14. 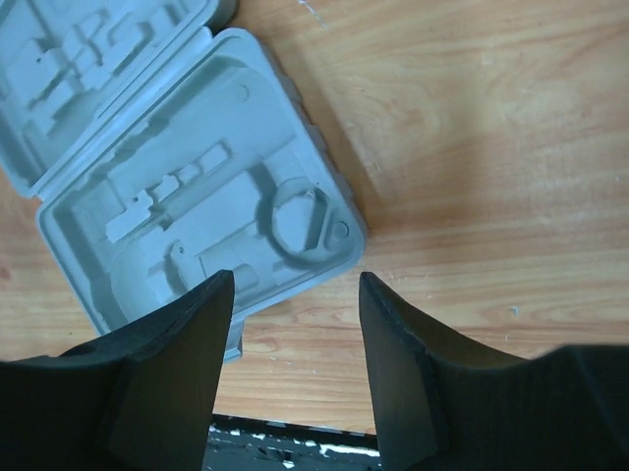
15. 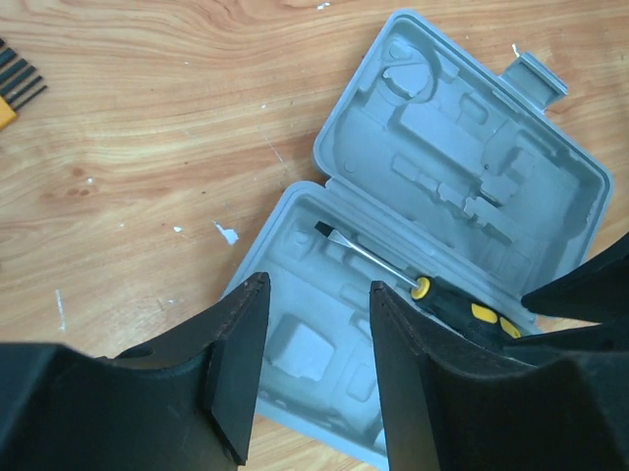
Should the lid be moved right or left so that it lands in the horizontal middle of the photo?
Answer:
left
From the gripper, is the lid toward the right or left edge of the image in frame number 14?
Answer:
left
